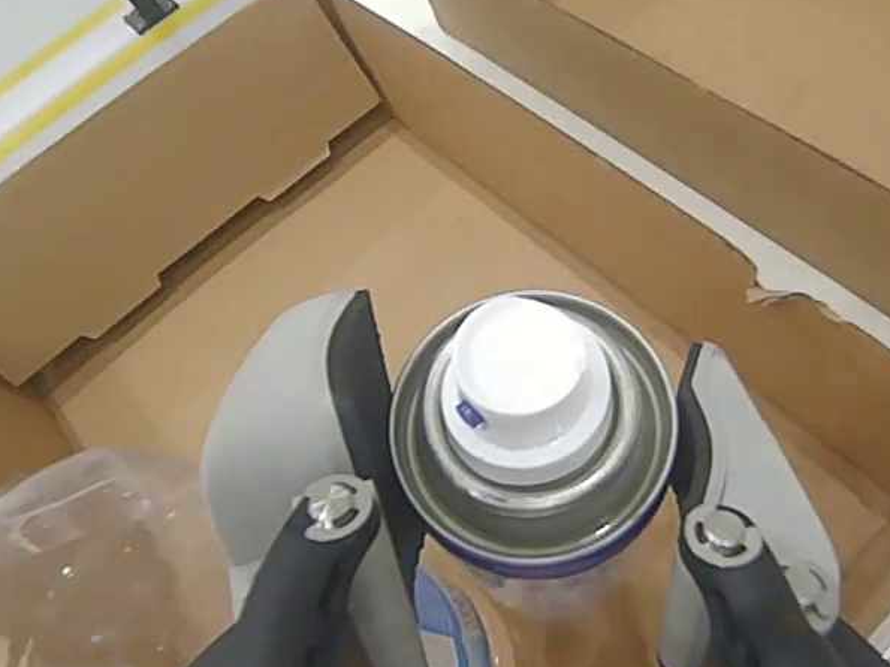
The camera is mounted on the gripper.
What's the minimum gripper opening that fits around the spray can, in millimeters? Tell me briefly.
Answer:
Around 44 mm, I'd say.
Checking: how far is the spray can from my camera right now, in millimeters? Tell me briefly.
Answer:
Looks like 105 mm.
